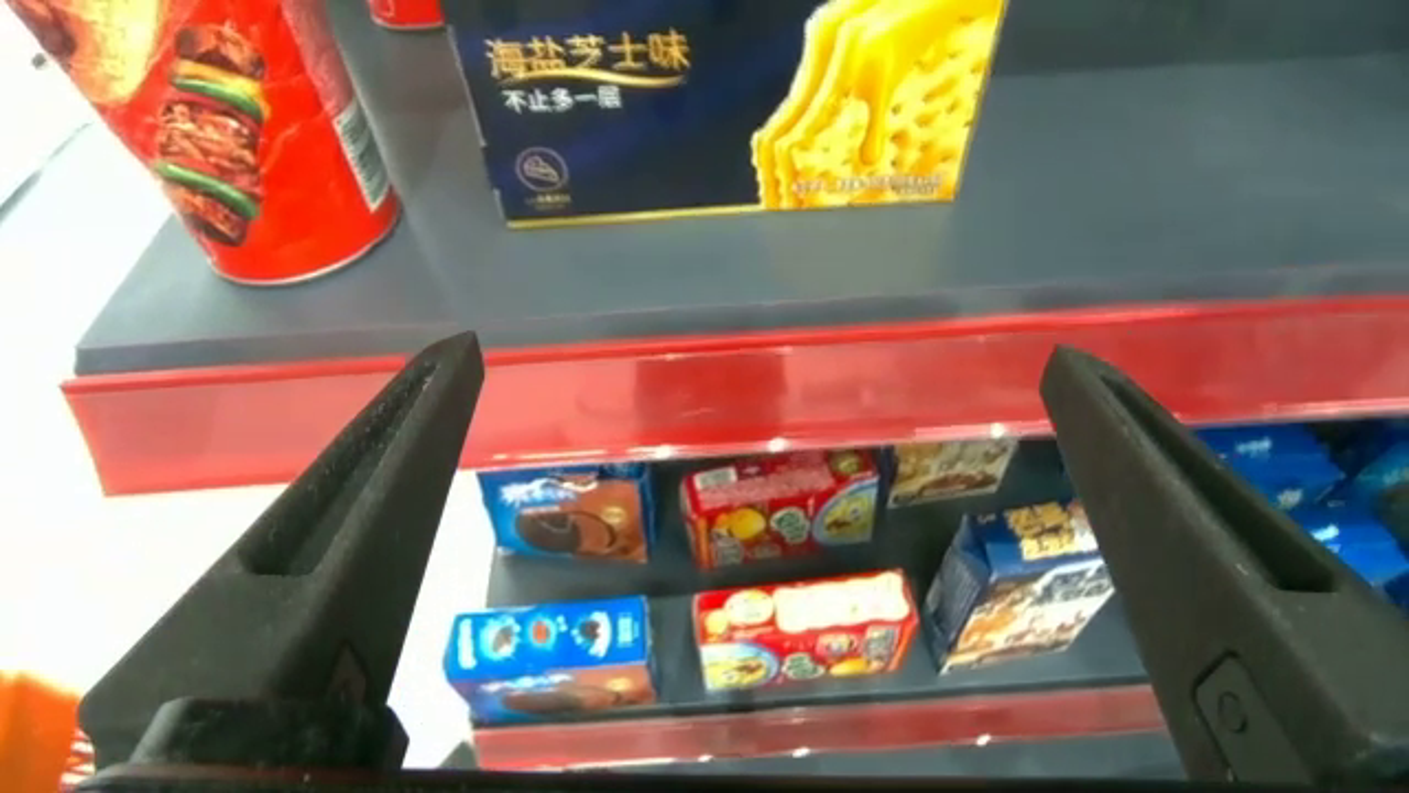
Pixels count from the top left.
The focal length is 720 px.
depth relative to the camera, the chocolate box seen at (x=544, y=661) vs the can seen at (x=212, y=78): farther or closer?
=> Farther.
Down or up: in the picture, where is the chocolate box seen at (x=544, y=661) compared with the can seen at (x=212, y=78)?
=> Down.
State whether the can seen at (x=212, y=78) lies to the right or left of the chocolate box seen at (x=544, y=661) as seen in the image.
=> Left.
